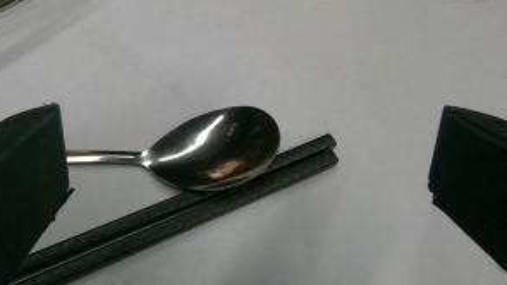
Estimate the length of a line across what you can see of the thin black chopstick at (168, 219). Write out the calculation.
True span ≈ 1.2 cm
Endpoints: (161, 203), (174, 233)
Span in the image = sqrt((174 - 161)^2 + (233 - 203)^2) = 33 px
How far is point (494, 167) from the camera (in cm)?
6.9
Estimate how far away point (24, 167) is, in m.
0.07
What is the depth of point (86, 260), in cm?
12.1
